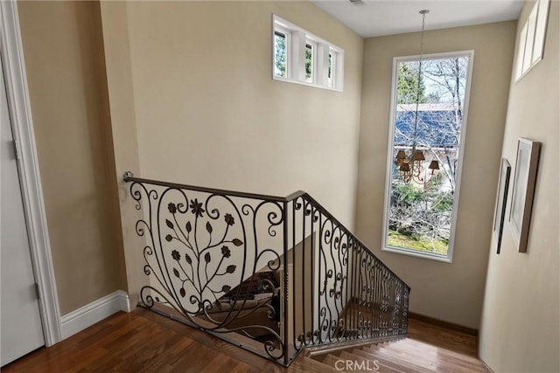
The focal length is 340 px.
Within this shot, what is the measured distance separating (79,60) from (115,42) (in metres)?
0.24

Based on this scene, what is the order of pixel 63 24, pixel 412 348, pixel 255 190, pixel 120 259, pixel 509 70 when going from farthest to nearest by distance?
pixel 509 70, pixel 412 348, pixel 255 190, pixel 120 259, pixel 63 24

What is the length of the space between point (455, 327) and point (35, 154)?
6676mm

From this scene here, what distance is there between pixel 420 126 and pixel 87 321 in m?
5.54

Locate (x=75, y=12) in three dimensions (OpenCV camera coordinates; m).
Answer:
(-1.19, -1.01, 2.00)

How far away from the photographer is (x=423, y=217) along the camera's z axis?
20.3 ft

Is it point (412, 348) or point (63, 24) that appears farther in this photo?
point (412, 348)

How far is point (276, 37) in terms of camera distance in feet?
13.0

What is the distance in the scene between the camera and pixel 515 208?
2748 millimetres

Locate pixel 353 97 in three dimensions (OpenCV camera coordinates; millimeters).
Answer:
(1274, -1538, 5934)

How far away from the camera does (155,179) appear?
254 centimetres

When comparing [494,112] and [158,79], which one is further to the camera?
[494,112]

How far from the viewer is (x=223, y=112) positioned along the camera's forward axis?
3109 mm

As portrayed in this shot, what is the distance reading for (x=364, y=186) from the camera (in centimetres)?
652

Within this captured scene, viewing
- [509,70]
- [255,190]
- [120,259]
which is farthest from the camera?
[509,70]

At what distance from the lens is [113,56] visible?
6.94 ft

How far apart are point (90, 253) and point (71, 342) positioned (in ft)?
1.78

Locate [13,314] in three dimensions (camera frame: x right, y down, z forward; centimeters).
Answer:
(-149, 72, 192)

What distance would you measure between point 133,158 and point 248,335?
1.41 metres

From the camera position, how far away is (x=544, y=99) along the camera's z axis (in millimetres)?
2260

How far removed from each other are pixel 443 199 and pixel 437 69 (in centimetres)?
218

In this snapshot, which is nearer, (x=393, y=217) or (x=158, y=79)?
(x=158, y=79)

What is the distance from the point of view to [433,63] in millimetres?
5652
